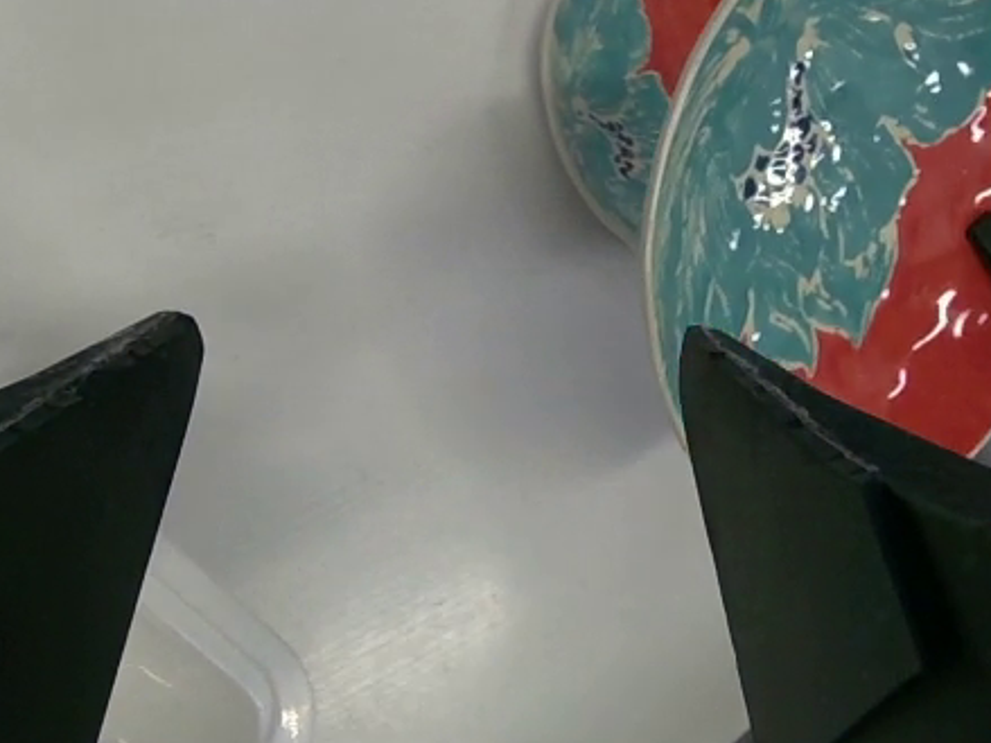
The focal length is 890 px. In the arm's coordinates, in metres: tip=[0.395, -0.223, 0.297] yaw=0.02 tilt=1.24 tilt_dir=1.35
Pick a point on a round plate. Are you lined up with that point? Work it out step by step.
Round plate: at (883, 86)
Where the gripper would land if it went straight down: (91, 429)
Gap right in the image: about 0.194 m
Gap up in the image: about 0.111 m
Image right, in the arm's axes = (cos(yaw), sin(yaw)) = (cos(0.02), sin(0.02)) = (1.000, 0.020)
Image up, in the arm's axes = (-sin(yaw), cos(yaw)) = (-0.020, 1.000)
Move = gap right * image right + gap up * image up = 0.194 * (1.000, 0.020) + 0.111 * (-0.020, 1.000) = (0.192, 0.115) m
Target = tip + move = (0.395, -0.223) + (0.192, 0.115) = (0.587, -0.108) m
Distance to move = sqrt(0.192^2 + 0.115^2) = 0.224 m
Lined up (within 0.02 m)? 0.224 >= 0.02, so no
